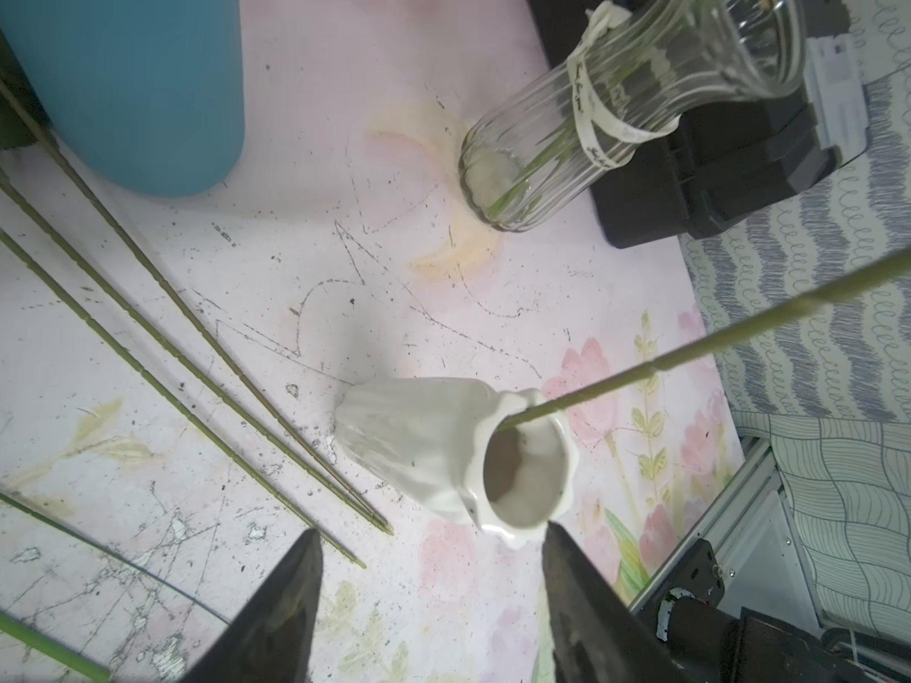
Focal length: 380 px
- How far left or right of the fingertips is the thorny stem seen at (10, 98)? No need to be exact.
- 22 cm to the left
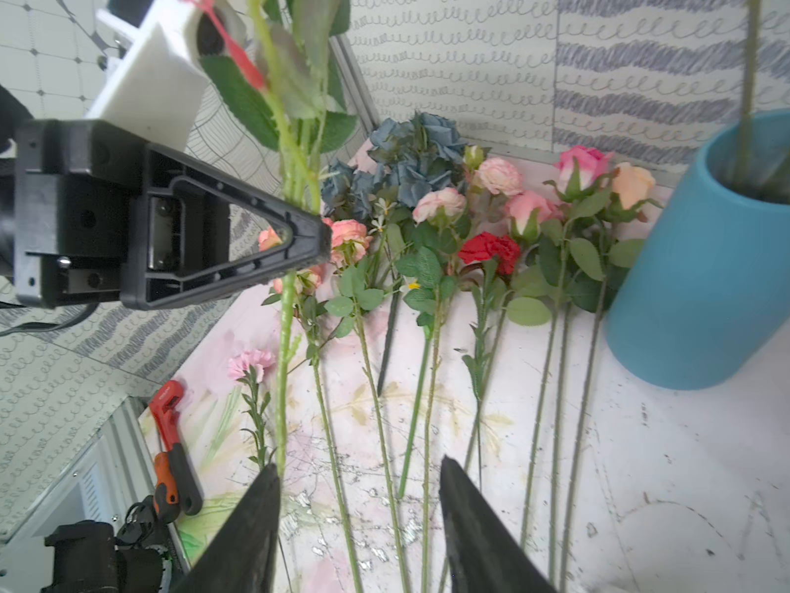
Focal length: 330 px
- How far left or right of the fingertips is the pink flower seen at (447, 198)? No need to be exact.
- 12 cm to the right
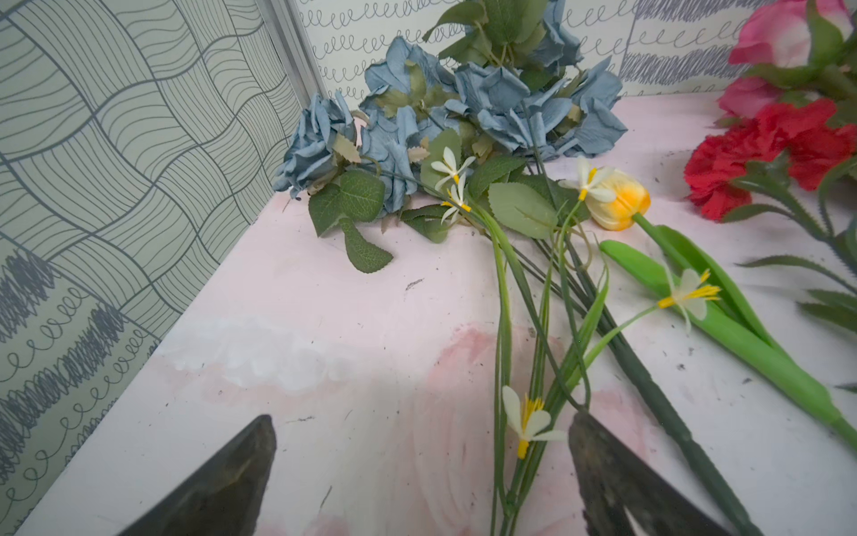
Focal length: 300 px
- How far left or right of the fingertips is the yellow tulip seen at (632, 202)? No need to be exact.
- 13 cm to the right
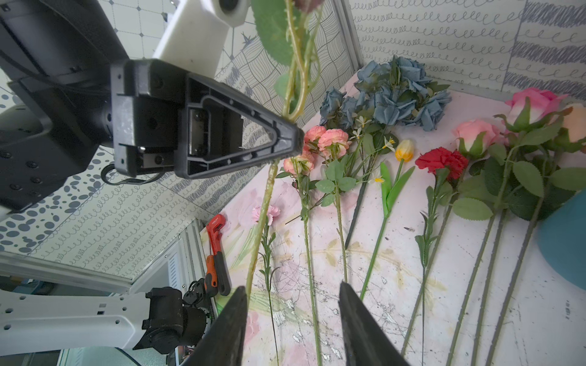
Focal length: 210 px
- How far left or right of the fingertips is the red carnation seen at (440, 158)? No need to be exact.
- 24 cm to the right
